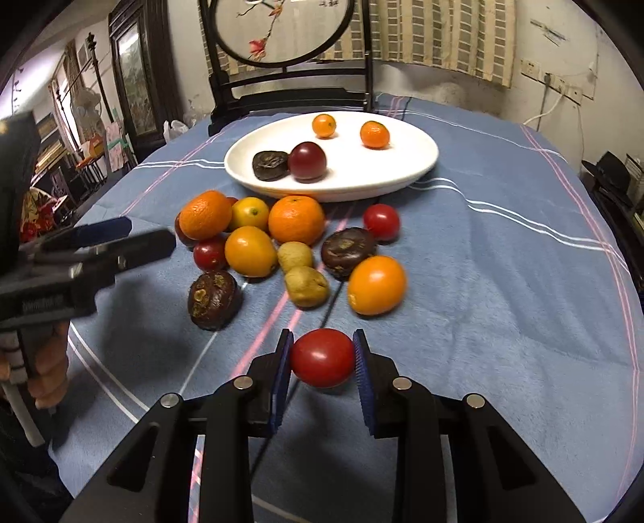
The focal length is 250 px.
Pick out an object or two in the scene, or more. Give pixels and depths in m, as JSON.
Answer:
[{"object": "white plate", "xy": [403, 177], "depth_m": 0.193}, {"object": "red tomato", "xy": [322, 358], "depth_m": 0.105}]

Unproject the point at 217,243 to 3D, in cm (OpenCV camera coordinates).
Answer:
(-8.4, -2.3, 18.2)

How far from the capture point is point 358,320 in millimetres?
159

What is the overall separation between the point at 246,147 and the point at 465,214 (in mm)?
289

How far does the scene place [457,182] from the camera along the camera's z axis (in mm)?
254

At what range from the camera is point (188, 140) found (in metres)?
0.446

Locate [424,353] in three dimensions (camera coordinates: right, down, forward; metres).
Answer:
(0.063, 0.049, 0.139)

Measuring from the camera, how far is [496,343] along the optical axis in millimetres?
132

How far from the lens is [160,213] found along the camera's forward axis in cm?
26.8

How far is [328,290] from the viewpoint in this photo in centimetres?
16.3

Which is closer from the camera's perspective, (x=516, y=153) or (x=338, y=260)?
(x=338, y=260)

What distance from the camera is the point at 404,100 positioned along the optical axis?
1.598 ft

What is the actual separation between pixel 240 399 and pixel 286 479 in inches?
3.07

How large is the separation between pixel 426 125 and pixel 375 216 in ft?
1.149

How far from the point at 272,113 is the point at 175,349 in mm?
535

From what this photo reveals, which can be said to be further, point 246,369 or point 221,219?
point 221,219

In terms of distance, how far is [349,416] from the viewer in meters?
0.120

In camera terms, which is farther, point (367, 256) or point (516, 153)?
point (516, 153)
